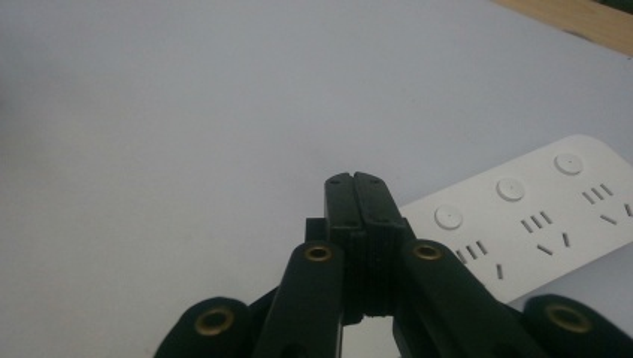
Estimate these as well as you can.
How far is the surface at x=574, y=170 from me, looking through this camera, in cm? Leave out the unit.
18.8
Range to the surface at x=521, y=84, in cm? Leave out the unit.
26.9
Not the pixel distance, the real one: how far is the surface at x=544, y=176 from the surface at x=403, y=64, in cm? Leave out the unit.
15.3
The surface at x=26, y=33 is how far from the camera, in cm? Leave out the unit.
35.0
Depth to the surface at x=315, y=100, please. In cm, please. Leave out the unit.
27.4
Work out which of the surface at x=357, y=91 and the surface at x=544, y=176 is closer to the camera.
surface at x=544, y=176
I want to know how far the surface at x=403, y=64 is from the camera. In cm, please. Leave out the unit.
29.1
